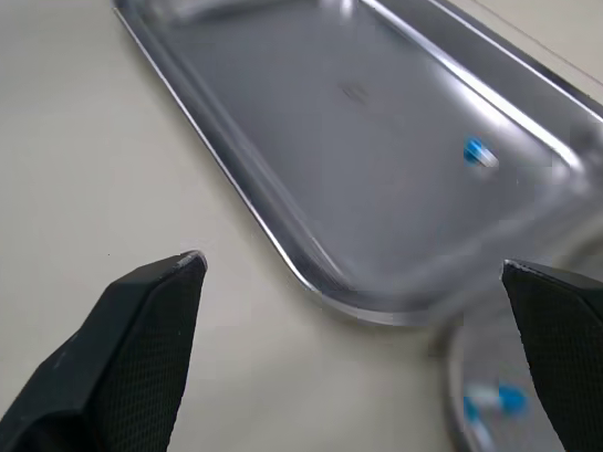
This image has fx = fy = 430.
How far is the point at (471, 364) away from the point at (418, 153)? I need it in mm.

127 millimeters

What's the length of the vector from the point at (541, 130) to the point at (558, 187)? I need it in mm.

43 millimeters

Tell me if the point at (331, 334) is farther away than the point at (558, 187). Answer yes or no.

no

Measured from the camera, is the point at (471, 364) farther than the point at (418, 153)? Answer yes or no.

no

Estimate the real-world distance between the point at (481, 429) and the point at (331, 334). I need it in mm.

65 millimeters

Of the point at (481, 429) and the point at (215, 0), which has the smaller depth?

the point at (481, 429)

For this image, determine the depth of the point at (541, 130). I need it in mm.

254 millimeters

